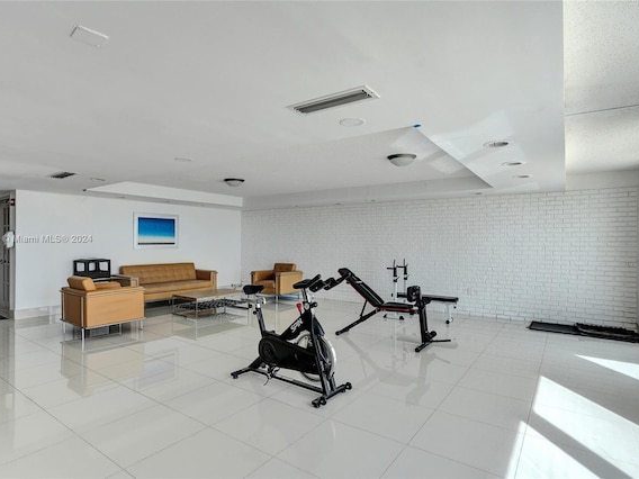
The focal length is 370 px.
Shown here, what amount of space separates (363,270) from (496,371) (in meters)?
4.81

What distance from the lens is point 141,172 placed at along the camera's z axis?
522 cm

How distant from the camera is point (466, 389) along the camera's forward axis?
3.68 meters

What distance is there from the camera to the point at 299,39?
177cm

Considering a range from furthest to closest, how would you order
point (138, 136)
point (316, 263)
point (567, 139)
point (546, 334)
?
1. point (316, 263)
2. point (546, 334)
3. point (567, 139)
4. point (138, 136)

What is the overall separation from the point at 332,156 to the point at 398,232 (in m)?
3.79

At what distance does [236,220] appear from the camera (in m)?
11.2

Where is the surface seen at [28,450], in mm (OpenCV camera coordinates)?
(-1991, 1442, 2469)

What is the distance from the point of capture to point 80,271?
24.3ft

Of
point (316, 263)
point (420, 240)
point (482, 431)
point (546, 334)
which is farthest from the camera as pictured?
point (316, 263)

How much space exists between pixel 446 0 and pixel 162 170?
14.9 feet

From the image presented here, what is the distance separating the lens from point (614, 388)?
378cm

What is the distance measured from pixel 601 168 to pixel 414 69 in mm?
5409

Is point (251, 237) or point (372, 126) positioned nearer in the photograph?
point (372, 126)

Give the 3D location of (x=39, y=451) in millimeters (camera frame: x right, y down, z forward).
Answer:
(-1905, 1443, 2460)

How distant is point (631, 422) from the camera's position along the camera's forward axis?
3068 millimetres

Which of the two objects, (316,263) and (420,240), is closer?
(420,240)

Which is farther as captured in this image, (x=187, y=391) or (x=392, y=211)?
(x=392, y=211)

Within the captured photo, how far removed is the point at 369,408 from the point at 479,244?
5212 mm

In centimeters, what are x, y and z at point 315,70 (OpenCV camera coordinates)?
(-3, -95, 209)

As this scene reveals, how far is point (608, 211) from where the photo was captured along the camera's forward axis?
6291mm

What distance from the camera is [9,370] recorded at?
401 cm

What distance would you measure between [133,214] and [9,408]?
6.06 metres
